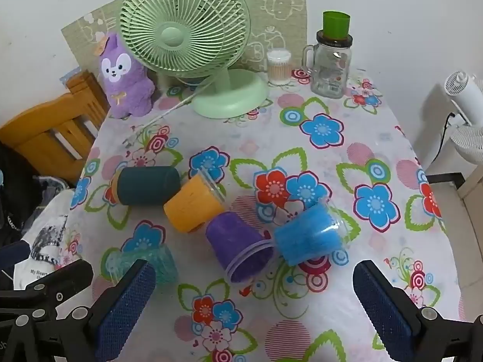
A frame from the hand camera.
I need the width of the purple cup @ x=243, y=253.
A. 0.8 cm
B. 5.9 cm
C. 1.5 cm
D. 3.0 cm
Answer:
B.
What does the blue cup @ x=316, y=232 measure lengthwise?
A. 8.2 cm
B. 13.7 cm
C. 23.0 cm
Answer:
A.
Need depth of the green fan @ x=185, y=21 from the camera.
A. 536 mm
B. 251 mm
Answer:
B.
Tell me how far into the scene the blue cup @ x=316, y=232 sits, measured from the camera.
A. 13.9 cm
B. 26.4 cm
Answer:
B.
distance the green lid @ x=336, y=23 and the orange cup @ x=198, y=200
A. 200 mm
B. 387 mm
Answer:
B.
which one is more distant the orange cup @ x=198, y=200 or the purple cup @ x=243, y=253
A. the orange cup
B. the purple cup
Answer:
A.
